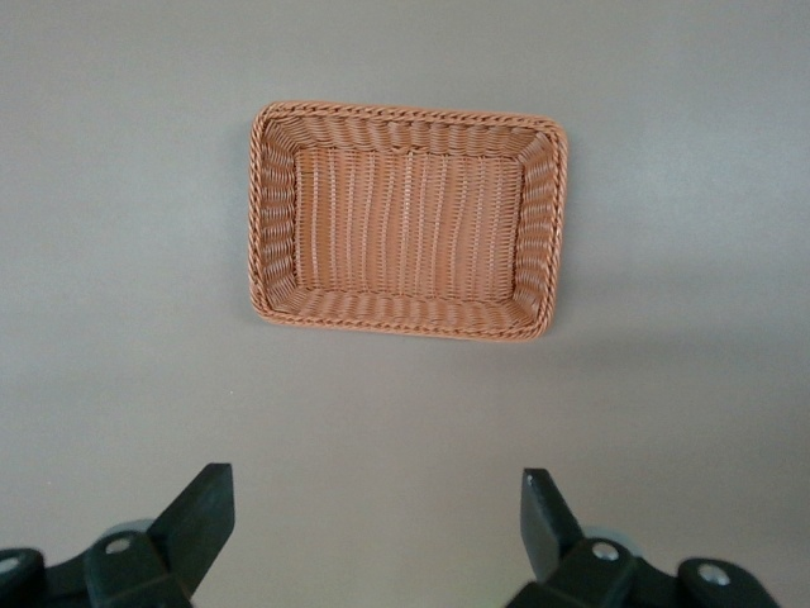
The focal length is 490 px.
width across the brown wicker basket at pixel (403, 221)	10 in
